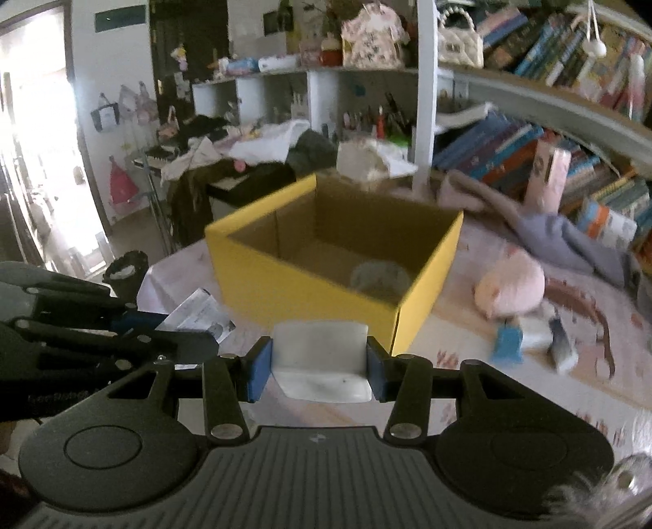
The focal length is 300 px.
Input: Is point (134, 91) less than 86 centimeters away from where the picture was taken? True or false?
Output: false
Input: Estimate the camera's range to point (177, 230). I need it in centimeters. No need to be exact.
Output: That's 95 centimeters.
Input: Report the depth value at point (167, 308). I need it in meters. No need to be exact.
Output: 0.48 meters.
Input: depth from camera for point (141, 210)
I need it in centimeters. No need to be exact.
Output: Approximately 242 centimeters.
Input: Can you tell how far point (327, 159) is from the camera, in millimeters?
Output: Somewhere near 806 millimeters.
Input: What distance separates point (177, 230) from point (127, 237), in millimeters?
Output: It's about 1633 millimeters.
